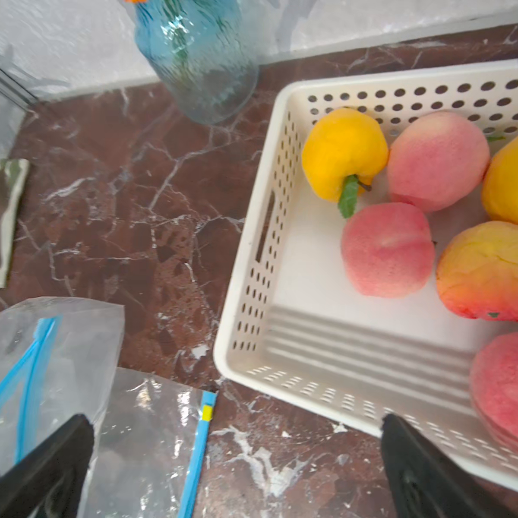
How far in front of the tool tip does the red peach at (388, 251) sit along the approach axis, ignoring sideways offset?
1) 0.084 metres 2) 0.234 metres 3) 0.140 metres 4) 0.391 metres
3
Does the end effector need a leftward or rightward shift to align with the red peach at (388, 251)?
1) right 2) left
1
